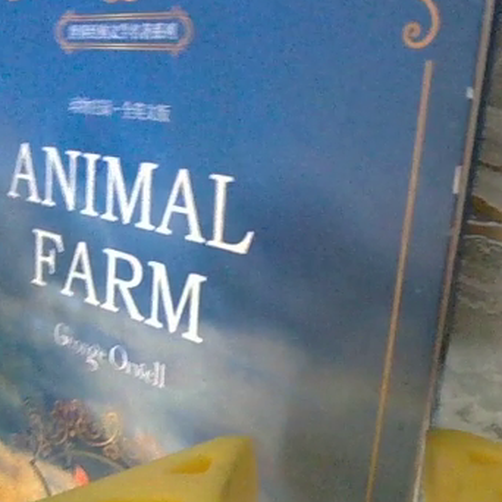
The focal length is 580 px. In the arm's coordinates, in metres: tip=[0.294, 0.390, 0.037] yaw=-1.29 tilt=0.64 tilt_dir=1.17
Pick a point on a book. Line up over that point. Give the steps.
Book: at (203, 125)
Where the gripper would land: (342, 458)
Error right in the picture: about -0.025 m
Error up in the picture: about 0.056 m
Picture right, in the arm's axes = (cos(yaw), sin(yaw)) = (cos(-1.29), sin(-1.29)) = (0.277, -0.961)
Picture up, in the arm's axes = (-sin(yaw), cos(yaw)) = (0.961, 0.277)
Move = error right * picture right + error up * picture up = -0.025 * (0.277, -0.961) + 0.056 * (0.961, 0.277) = (0.047, 0.040) m
Target = tip + move = (0.294, 0.390) + (0.047, 0.040) = (0.341, 0.430) m
Length of the move = sqrt(0.047^2 + 0.040^2) = 0.062 m
Lined up already (within 0.02 m)? 0.062 >= 0.02, so no
